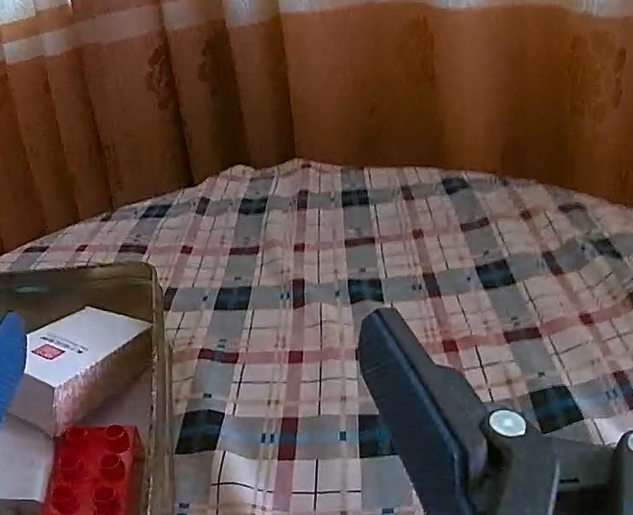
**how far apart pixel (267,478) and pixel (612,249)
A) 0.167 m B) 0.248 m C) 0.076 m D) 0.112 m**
B

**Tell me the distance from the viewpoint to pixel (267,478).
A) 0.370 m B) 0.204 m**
B

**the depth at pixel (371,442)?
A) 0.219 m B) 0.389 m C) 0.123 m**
A

